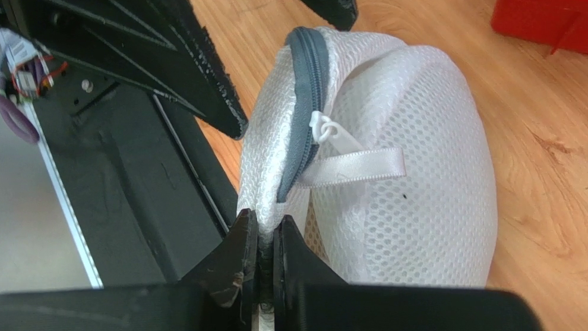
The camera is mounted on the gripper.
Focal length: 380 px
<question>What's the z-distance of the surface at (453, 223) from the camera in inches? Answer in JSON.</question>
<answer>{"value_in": 7.1}</answer>
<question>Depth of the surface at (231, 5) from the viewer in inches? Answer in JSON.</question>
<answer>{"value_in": 14.0}</answer>
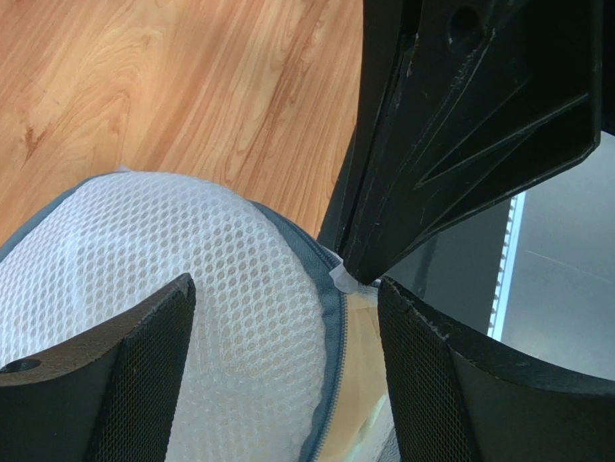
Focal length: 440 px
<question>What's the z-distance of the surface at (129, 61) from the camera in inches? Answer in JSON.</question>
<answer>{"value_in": 12.2}</answer>
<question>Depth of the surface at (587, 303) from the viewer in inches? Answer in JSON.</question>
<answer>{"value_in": 14.1}</answer>
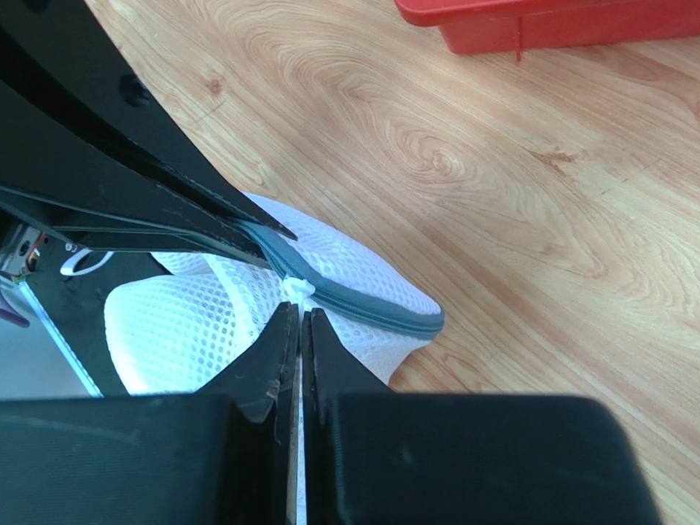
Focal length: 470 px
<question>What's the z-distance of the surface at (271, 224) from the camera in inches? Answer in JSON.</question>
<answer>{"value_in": 6.4}</answer>
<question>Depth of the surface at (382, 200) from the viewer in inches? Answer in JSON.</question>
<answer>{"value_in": 12.5}</answer>
